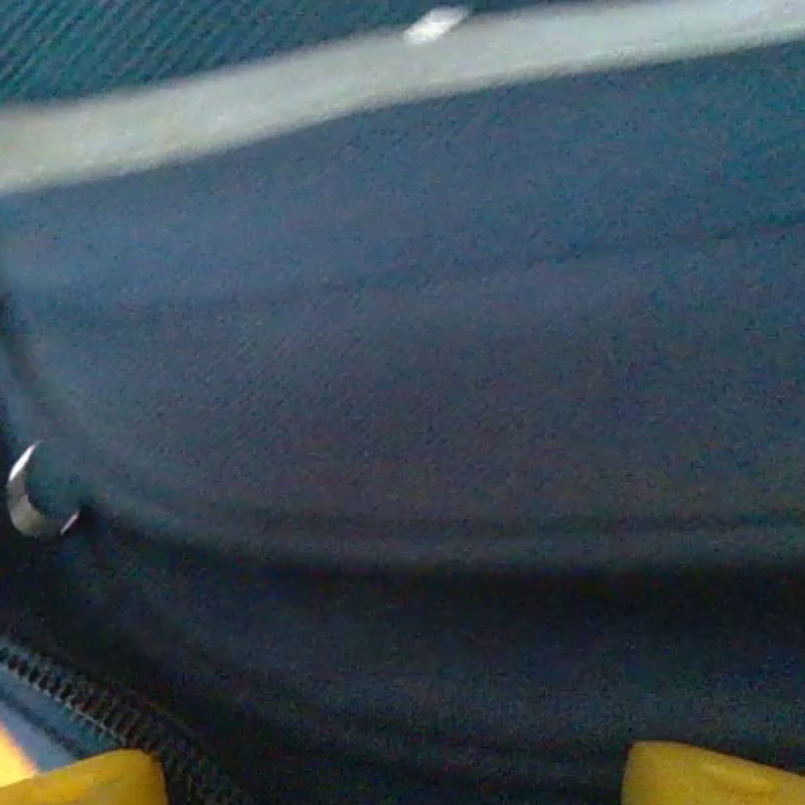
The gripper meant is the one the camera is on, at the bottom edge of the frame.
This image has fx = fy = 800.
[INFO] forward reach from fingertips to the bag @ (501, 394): 31 mm.
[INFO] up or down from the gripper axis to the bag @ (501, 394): Up.
